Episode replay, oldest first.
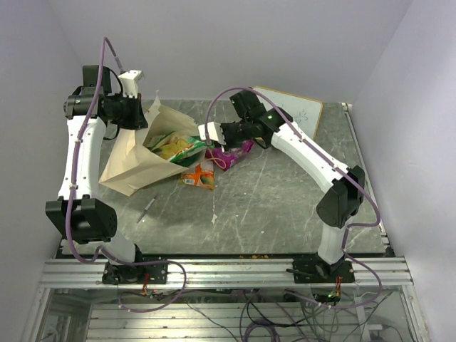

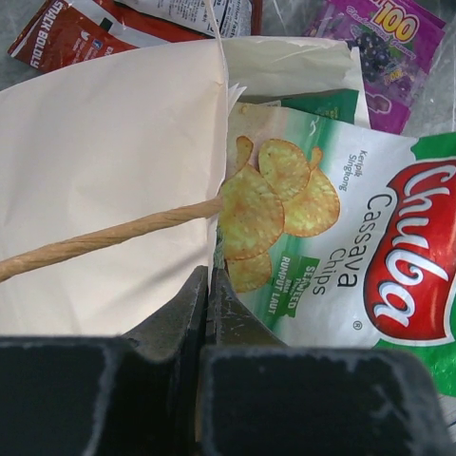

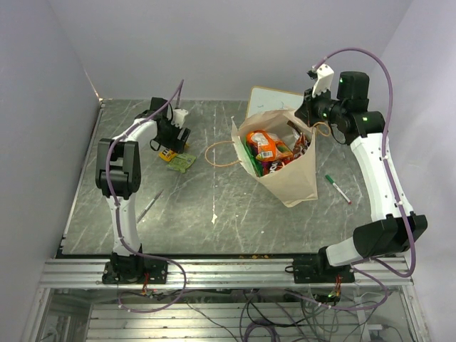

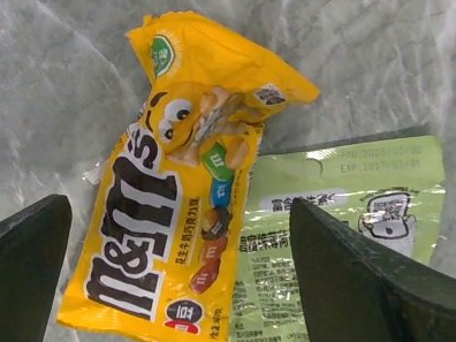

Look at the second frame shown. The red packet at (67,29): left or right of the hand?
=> left
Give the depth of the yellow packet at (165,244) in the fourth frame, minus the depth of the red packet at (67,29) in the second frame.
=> -203 mm
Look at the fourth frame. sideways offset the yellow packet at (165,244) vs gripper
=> 11 mm left
